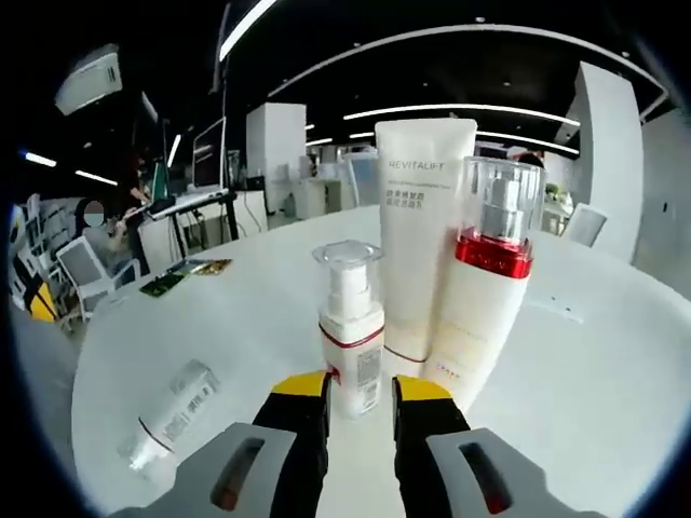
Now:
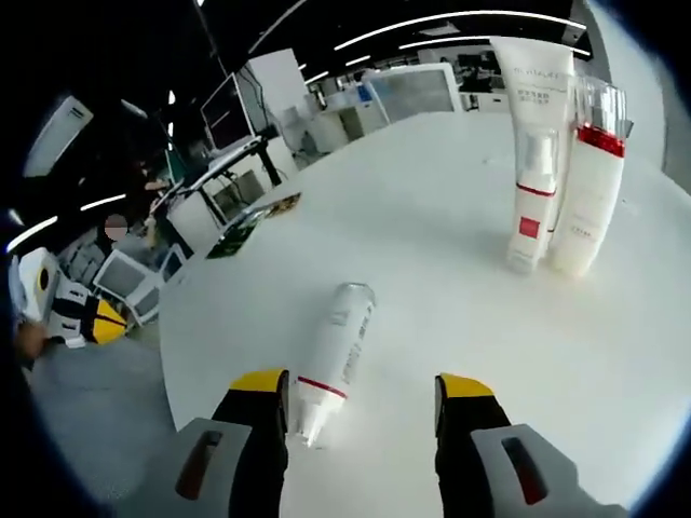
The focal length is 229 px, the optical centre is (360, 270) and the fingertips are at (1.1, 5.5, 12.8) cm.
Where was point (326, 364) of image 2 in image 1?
[156, 417]
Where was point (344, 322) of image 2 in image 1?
[179, 392]
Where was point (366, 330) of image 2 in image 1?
[198, 407]
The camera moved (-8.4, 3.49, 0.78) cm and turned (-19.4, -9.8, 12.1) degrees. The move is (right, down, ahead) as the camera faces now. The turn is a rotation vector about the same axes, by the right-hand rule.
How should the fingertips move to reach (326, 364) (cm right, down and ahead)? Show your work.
Match in image 1: (156, 417)
Lens distortion: too large to triangulate
Depth ≈ 13.4 cm
Right of the camera ≈ -2.1 cm
Down from the camera ≈ 5.9 cm
Offset = (right, down, depth) - fingertips = (-2.1, 5.9, 13.4) - (1.1, 5.5, 12.8) = (-3.2, 0.4, 0.6) cm
Between the fingers? maybe
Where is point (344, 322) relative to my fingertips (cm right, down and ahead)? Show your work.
Match in image 1: (179, 392)
Lens distortion: too large to triangulate
Depth ≈ 15.4 cm
Right of the camera = (x - centre x) * depth / focal length = (344 - 360) * 15.4 / 229 = -1.1 cm
Down from the camera = (y - centre y) * depth / focal length = (322 - 270) * 15.4 / 229 = 3.5 cm
Offset = (right, down, depth) - fingertips = (-1.1, 3.5, 15.4) - (1.1, 5.5, 12.8) = (-2.2, -2.0, 2.6) cm
Between the fingers? no
